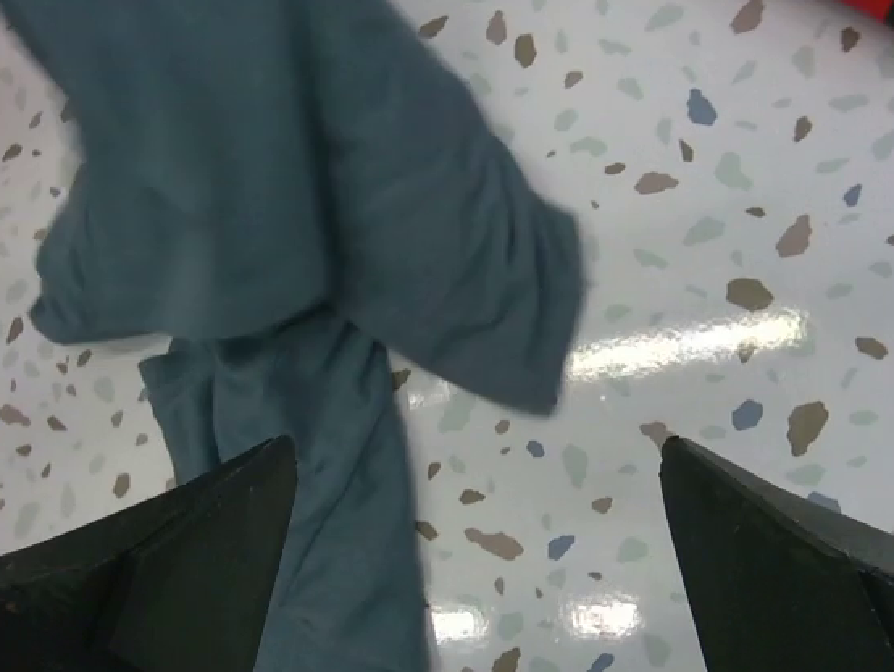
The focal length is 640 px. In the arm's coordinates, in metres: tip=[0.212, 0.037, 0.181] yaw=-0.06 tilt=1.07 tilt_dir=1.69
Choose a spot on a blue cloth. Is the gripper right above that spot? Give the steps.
Blue cloth: at (299, 202)
Going straight down, the gripper lands at: (586, 469)
Gap right in the picture ≈ -0.123 m
Gap up in the picture ≈ 0.124 m
Picture right, in the arm's axes = (cos(yaw), sin(yaw)) = (cos(-0.06), sin(-0.06)) = (0.998, -0.060)
Picture up, in the arm's axes = (-sin(yaw), cos(yaw)) = (0.060, 0.998)
Move = gap right × picture right + gap up × picture up = -0.123 × (0.998, -0.060) + 0.124 × (0.060, 0.998) = (-0.115, 0.131) m
New position = tip + move = (0.212, 0.037) + (-0.115, 0.131) = (0.097, 0.168) m
Length of the move = √((-0.115)² + 0.131²) = 0.174 m
Lined up (within 0.02 m)? 0.174 ≥ 0.02, so no
